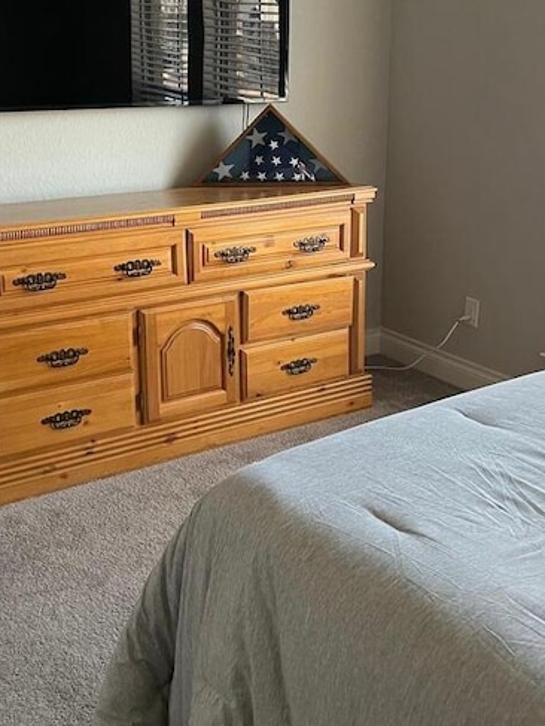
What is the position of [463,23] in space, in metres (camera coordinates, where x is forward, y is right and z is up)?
(3.56, 0.74, 1.32)

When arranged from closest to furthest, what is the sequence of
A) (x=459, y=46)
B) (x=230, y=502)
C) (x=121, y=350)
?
(x=230, y=502)
(x=121, y=350)
(x=459, y=46)

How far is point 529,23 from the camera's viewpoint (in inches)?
130

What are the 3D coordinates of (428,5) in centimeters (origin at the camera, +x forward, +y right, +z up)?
(371, 63, 145)

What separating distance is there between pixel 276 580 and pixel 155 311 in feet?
5.93

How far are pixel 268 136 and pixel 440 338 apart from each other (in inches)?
45.6

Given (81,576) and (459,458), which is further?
(81,576)

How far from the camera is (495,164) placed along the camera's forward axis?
3.57 meters

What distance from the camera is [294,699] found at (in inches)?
53.3

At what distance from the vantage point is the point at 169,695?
1700 mm

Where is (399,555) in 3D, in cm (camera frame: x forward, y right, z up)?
(130, 17, -26)

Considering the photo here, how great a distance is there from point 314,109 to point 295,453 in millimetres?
2487

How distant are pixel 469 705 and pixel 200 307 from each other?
2212 millimetres

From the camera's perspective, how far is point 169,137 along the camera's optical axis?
11.4 feet

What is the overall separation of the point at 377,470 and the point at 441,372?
2.51m

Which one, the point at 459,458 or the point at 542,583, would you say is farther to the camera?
the point at 459,458

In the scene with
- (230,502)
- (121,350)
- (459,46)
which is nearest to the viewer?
(230,502)

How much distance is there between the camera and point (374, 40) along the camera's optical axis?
3.91 metres

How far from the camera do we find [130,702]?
1683 millimetres

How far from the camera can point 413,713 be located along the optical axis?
1162 millimetres

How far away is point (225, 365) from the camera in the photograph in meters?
3.32

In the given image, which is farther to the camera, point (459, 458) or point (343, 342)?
point (343, 342)

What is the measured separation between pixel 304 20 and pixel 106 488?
6.53 feet
